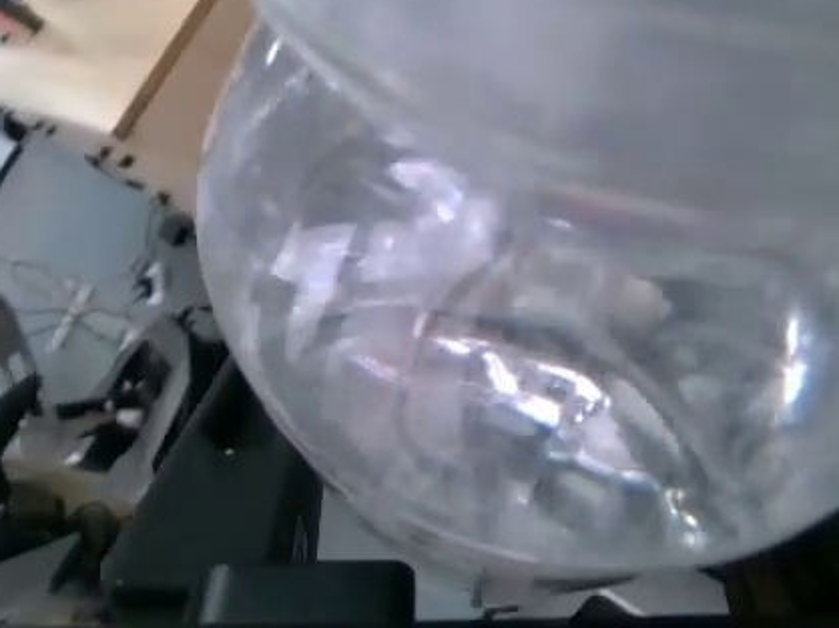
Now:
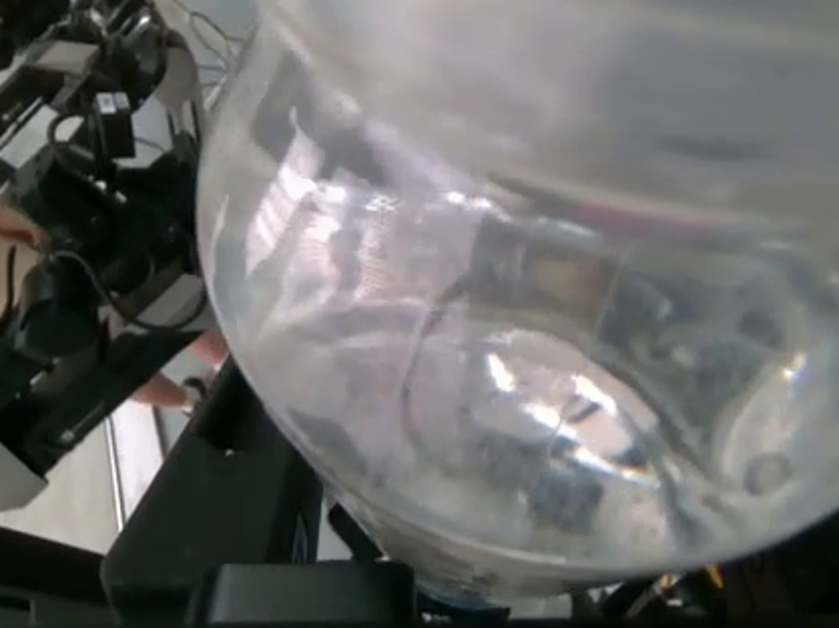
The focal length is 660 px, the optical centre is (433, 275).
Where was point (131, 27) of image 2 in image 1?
out of view
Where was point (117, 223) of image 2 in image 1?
out of view
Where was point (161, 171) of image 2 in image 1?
out of view
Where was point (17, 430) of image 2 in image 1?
out of view
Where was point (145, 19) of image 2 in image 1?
out of view
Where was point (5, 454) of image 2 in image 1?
out of view
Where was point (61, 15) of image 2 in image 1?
out of view
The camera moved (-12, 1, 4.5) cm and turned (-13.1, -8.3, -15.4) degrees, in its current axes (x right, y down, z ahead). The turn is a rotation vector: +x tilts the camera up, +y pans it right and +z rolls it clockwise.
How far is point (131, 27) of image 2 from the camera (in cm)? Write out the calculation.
Same point in image 1: out of view, so can't triangulate
Depth ≈ 129.8 cm
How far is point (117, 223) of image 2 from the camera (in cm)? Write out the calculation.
Same point in image 1: out of view, so can't triangulate
Depth ≈ 51.1 cm
